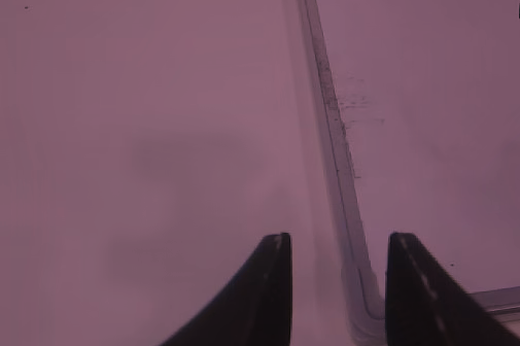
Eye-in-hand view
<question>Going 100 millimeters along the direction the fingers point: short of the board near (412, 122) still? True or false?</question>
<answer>true</answer>
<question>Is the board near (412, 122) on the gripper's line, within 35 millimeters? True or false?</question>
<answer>false</answer>
